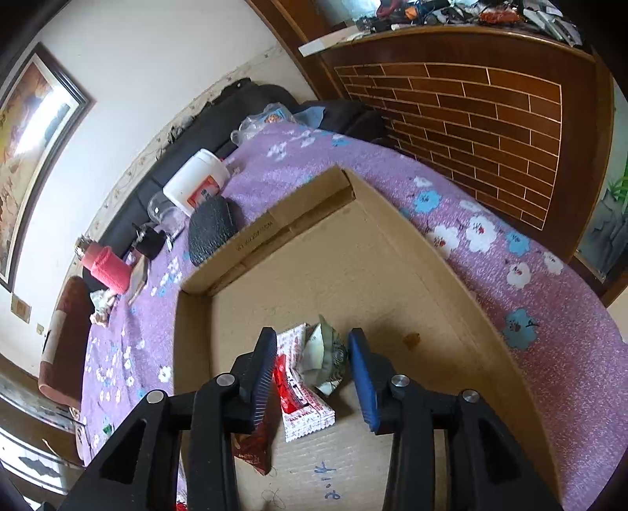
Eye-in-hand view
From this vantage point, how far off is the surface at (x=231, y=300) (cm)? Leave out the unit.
23.2
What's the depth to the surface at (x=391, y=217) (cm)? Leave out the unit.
14.9
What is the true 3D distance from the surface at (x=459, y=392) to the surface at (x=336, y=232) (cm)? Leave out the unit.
15.6
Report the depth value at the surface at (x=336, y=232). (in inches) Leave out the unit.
8.1
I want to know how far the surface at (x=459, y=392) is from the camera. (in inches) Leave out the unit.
3.9
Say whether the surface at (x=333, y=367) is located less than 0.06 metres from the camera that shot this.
No.
